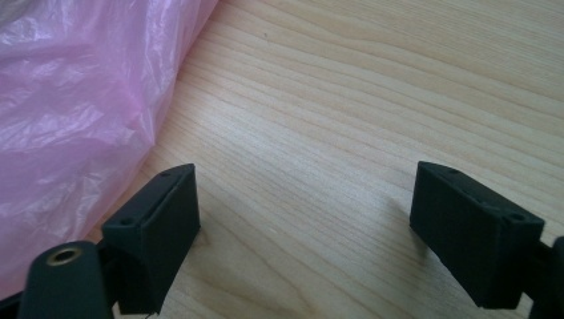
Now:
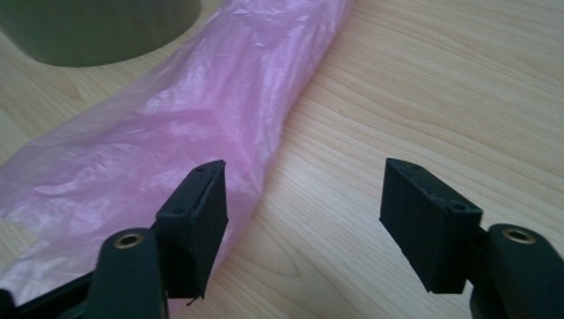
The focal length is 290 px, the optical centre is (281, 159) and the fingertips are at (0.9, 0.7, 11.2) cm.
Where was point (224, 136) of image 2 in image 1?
[105, 76]
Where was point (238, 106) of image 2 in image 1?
[123, 36]
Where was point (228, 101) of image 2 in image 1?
[109, 30]
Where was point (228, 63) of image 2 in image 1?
out of view
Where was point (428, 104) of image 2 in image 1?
[373, 19]
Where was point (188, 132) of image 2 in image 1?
[50, 74]
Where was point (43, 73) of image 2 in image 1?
out of view
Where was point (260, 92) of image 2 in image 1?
[145, 11]
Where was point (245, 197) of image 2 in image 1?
[128, 150]
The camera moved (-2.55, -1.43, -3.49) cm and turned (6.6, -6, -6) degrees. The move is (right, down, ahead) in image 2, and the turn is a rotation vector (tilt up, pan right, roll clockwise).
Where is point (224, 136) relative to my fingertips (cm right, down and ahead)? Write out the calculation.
Match in image 1: (105, 76)
Lens distortion: small
Without the rotation = (105, 76) rotated by (-6.6, 6, 6) degrees = (155, 100)
Shift in x = 155 − 224 = -69 px
Pixels from centre = 155 − 281 = -126 px
Depth = (focal length × move right − pixels from centre × move ahead) ÷ shift = (290 × (-2.55) − (-126) × (-3.49)) ÷ (-69) = (-739.5 − 439.74) ÷ (-69) = -1179.24 ÷ (-69) = 17.1 cm
Right of the camera = (x − centre x) × depth ÷ focal length = (224 − 281) × 17.1 ÷ 290 = -3.4 cm
Down from the camera = (y − centre y) × depth ÷ focal length = (136 − 159) × 17.1 ÷ 290 = -1.4 cm
From the fingertips = (right, down, depth) − fingertips = (-3.4, -1.4, 17.1) − (0.9, 0.7, 11.2) = (-4.3, -2.1, 5.9) cm
Is that point where the fingertips would close? no
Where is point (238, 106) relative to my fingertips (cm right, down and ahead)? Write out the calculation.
Match in image 1: (123, 36)
Lens distortion: small
Without the rotation = (123, 36) rotated by (-6.6, 6, 6) degrees = (177, 66)
Shift in x = 177 − 238 = -61 px
Pixels from centre = 177 − 281 = -104 px
Depth = (focal length × move right − pixels from centre × move ahead) ÷ shift = (290 × (-2.55) − (-104) × (-3.49)) ÷ (-61) = (-739.5 − 362.96) ÷ (-61) = -1102.46 ÷ (-61) = 18.1 cm
Right of the camera = (x − centre x) × depth ÷ focal length = (238 − 281) × 18.1 ÷ 290 = -2.7 cm
Down from the camera = (y − centre y) × depth ÷ focal length = (106 − 159) × 18.1 ÷ 290 = -3.3 cm
From the fingertips = (right, down, depth) − fingertips = (-2.7, -3.3, 18.1) − (0.9, 0.7, 11.2) = (-3.6, -4.0, 6.9) cm
Is that point where the fingertips would close? no
